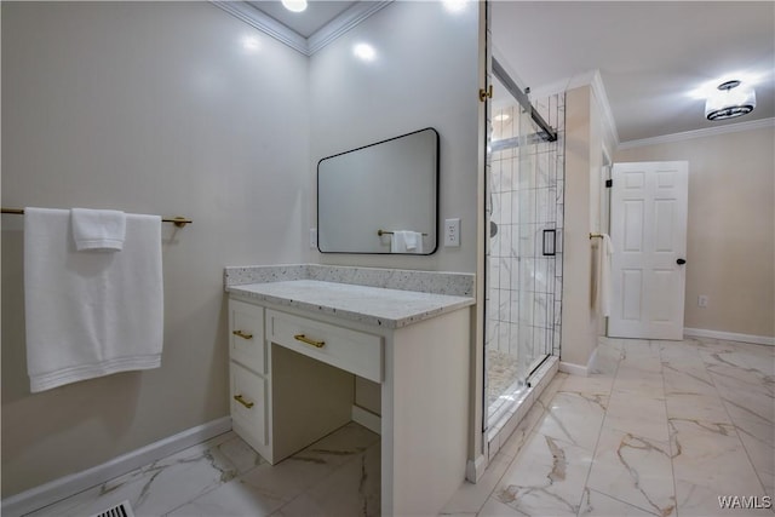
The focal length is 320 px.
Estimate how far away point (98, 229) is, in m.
1.234
